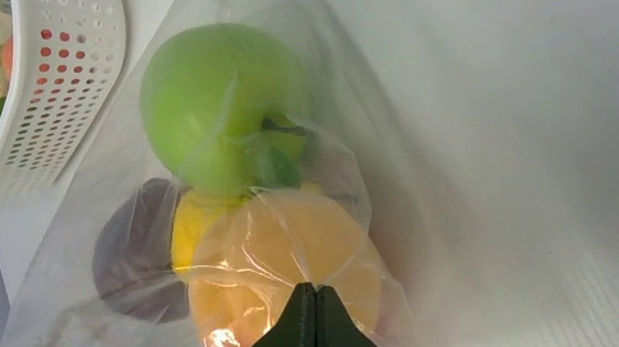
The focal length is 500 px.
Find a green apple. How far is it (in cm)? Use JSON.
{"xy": [223, 86], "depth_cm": 20.2}
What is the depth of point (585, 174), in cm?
17.1
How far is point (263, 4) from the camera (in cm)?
27.4
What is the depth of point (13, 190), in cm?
50.3
